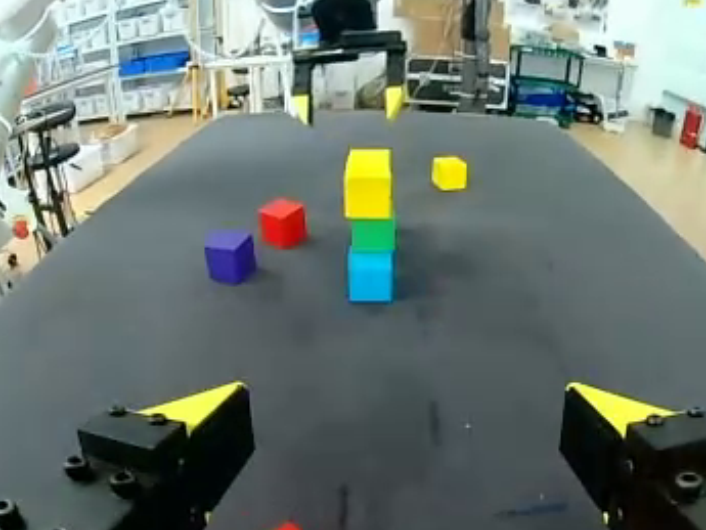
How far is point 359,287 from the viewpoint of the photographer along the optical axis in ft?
1.002

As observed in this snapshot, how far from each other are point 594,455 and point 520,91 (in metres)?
4.399

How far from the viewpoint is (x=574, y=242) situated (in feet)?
1.217

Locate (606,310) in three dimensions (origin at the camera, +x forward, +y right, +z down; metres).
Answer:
(0.285, 0.189, 0.037)

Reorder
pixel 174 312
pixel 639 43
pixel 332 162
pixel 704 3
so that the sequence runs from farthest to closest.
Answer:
pixel 639 43, pixel 704 3, pixel 332 162, pixel 174 312

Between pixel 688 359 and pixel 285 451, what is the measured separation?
0.882 feet

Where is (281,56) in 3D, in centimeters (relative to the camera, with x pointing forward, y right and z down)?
(227.9, -45.0, -119.2)

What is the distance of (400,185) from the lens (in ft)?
1.608

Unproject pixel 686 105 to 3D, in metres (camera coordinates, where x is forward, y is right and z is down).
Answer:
(3.622, 3.777, -1.827)

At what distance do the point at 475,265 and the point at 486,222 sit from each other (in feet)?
0.265

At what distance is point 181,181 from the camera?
1.735 ft

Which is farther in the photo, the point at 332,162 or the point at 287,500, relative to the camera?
the point at 332,162

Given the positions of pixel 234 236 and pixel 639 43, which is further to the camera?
pixel 639 43

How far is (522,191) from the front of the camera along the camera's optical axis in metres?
0.475

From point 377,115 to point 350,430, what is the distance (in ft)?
2.191

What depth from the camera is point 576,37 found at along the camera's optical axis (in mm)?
3860

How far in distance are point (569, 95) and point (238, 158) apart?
4338mm

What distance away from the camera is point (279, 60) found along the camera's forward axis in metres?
2.235

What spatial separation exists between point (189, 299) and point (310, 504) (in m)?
0.191

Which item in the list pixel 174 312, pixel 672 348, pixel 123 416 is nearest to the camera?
pixel 123 416

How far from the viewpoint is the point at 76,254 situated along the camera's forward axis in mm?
378

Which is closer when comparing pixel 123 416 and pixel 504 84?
pixel 123 416

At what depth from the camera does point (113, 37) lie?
3.921 meters
